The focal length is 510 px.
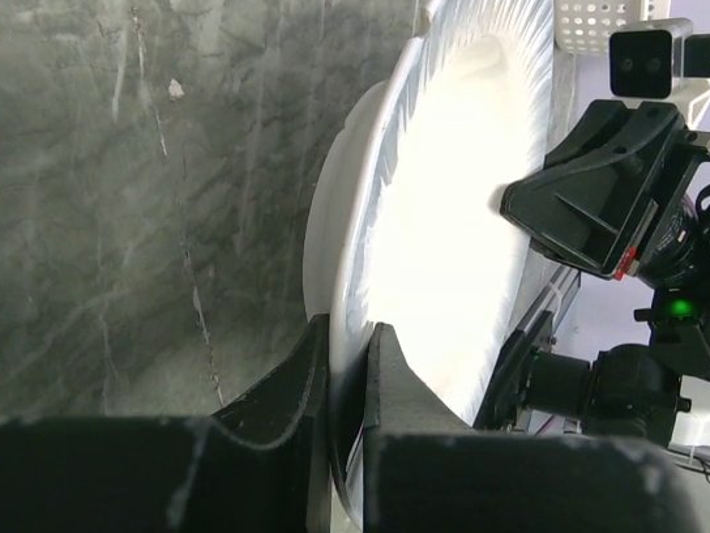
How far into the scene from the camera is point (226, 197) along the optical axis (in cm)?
18.3

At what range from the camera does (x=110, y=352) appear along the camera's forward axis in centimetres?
15.4

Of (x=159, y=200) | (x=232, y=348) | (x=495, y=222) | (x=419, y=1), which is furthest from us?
(x=419, y=1)

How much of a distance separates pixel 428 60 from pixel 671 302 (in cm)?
32.6

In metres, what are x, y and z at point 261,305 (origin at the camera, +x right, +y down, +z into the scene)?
(-0.037, 0.015, 0.205)

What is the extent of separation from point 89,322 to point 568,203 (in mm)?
225

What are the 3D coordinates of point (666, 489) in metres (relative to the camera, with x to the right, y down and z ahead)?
(0.020, 0.014, 0.031)

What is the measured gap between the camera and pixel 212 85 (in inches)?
6.77

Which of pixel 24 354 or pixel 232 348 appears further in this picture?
pixel 232 348

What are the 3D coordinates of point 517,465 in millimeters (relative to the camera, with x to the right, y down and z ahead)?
(10, 13, 32)

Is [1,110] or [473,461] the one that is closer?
[473,461]

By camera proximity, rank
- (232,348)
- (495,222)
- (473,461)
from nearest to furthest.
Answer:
(473,461) → (232,348) → (495,222)

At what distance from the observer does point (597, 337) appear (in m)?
0.786

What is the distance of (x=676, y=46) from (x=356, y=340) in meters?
0.290

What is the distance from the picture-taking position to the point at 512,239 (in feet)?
0.854

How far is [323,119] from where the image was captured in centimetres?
22.1

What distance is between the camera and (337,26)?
0.222 metres

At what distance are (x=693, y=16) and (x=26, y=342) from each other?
0.716m

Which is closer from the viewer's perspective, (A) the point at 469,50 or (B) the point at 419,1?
(A) the point at 469,50

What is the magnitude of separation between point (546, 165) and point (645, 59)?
4.20 inches

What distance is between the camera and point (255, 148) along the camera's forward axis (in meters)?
0.191

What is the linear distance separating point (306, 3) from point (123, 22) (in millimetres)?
83

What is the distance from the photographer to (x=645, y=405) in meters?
0.434
